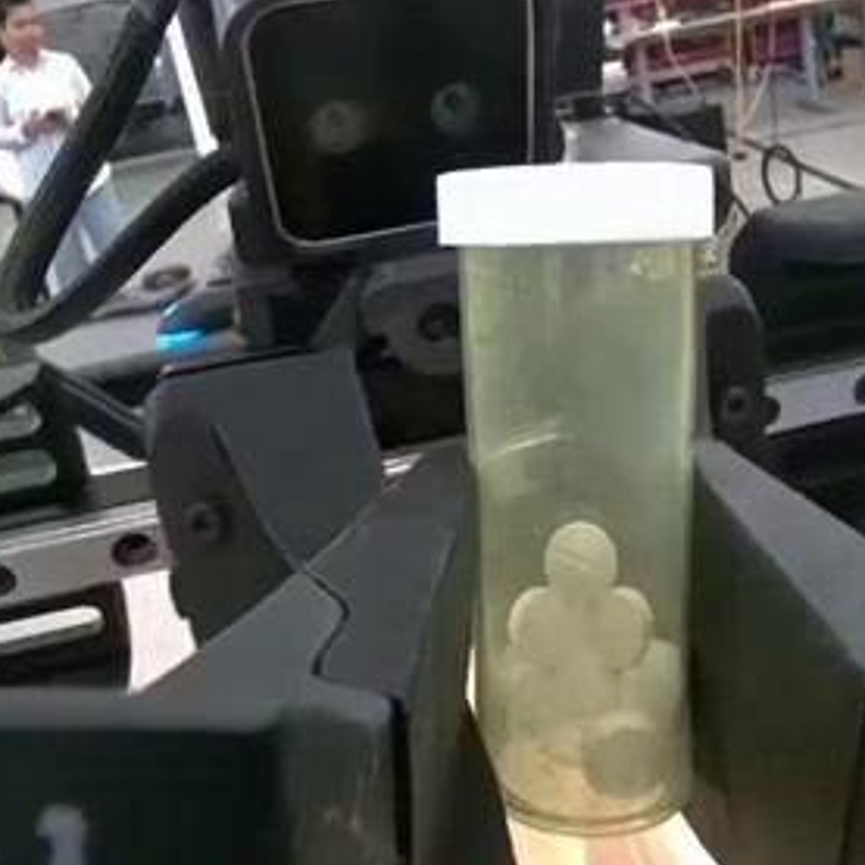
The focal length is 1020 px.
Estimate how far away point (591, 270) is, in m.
0.09
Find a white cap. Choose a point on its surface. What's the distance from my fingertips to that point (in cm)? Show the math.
Where the fingertips would meet: at (569, 492), depth ≈ 10.9 cm
White cap: at (529, 204), depth ≈ 9.1 cm
Forward = object depth − fingertip depth = 9.1 − 10.9 = -1.8 cm
Right of the fingertips ≈ -0.5 cm
Down from the fingertips ≈ -2.9 cm
Total distance = √(forward² + right² + down²) = √((-1.8)² + (-0.5)² + (-2.9)²) = 3.4 cm
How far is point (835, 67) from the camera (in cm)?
509.4
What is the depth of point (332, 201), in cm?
16.3
